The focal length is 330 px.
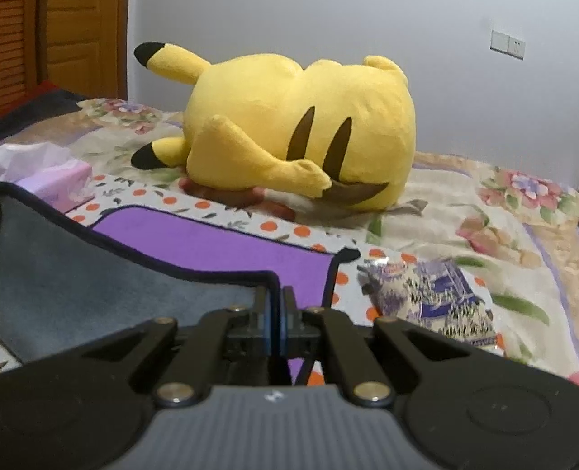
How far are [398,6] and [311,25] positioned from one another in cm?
41.6

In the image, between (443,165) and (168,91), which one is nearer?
(443,165)

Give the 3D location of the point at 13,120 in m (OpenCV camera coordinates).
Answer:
(-0.709, -0.283, 0.605)

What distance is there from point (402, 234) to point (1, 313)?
484mm

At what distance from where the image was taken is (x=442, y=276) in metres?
0.314

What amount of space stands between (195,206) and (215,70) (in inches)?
9.41

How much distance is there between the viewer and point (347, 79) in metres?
0.454

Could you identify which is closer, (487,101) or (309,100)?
(309,100)

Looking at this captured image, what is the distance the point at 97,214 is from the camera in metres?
0.399

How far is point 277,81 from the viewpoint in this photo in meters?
0.480

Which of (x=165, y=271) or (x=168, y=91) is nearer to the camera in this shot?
(x=165, y=271)

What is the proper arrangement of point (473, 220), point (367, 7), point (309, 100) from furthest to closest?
1. point (367, 7)
2. point (473, 220)
3. point (309, 100)

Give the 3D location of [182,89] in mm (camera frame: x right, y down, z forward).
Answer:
(-584, -799, 1656)

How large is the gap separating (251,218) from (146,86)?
5.645 ft

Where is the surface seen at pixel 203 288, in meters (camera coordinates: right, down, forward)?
(-0.044, 0.028, 0.169)

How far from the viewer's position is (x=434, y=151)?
143.8 centimetres

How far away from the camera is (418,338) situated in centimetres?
7.9

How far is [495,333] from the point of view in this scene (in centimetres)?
27.4

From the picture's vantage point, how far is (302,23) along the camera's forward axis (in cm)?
132.2

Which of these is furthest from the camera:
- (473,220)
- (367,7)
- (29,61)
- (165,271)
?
(367,7)

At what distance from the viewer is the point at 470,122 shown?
131.3cm

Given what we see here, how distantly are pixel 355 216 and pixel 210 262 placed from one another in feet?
0.865

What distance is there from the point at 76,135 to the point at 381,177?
26.89 inches
